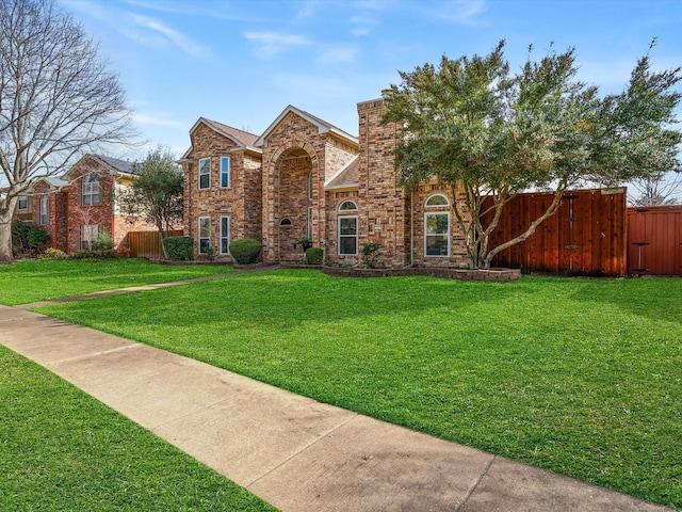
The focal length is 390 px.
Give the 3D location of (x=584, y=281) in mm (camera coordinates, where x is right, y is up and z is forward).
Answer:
(6580, -677, 10609)

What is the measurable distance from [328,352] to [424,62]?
393 inches

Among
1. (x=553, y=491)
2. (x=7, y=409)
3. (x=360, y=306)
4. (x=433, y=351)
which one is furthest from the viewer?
(x=360, y=306)

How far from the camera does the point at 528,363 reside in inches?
175

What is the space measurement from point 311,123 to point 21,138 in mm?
16959

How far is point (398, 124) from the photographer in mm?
14641

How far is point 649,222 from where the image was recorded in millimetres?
11836

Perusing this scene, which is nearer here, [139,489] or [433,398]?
[139,489]

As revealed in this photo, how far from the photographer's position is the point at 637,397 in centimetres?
350

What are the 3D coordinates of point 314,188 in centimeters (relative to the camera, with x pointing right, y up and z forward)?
(-118, 305, 1767)

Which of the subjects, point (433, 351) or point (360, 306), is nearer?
point (433, 351)

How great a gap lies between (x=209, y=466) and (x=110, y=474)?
62 cm

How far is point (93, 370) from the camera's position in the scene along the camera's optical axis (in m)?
4.54

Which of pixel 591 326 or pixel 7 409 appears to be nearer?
pixel 7 409

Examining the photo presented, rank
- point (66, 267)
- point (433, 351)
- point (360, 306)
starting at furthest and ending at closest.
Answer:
point (66, 267)
point (360, 306)
point (433, 351)

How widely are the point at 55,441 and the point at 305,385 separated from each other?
2057mm

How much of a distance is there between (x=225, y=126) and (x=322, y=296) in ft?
49.9

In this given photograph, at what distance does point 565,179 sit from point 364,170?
7127 millimetres

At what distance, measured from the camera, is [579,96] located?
11.1 m

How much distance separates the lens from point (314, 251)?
17.0 meters

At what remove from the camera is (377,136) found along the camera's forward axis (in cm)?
1520

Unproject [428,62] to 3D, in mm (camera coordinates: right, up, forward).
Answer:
(2592, 5703, 11578)

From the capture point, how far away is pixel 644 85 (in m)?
10.3
